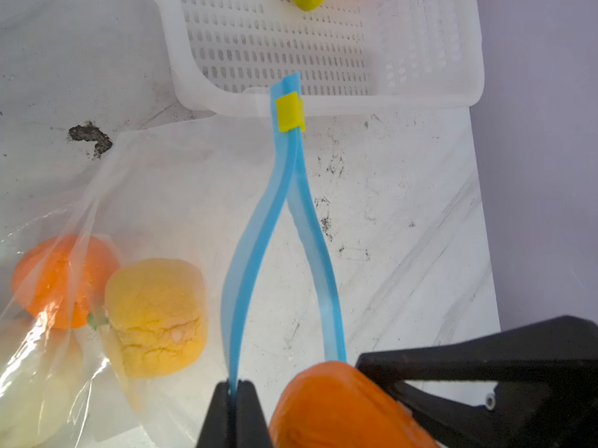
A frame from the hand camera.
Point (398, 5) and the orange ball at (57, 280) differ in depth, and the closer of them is the orange ball at (57, 280).
